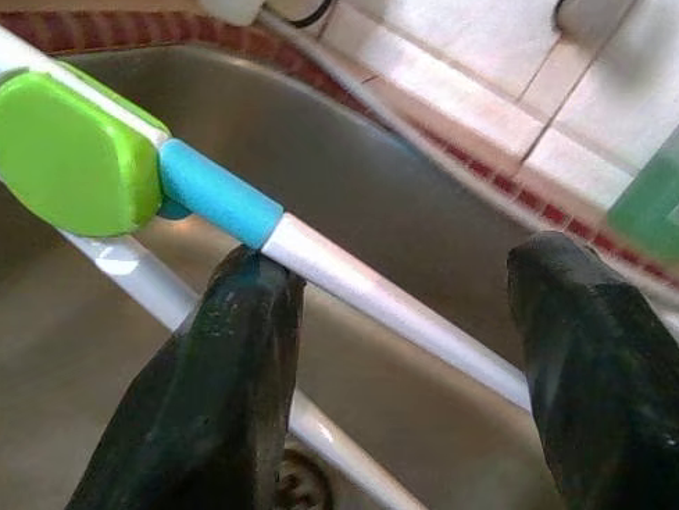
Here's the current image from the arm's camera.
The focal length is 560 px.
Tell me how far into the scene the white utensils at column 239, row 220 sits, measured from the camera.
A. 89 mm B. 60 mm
A
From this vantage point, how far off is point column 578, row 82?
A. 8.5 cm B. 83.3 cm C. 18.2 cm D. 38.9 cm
D
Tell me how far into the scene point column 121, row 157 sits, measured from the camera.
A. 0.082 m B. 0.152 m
A
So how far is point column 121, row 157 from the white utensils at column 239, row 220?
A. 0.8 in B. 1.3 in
A
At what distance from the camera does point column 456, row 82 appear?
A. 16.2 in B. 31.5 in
A
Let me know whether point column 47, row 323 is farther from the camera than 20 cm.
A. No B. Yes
B
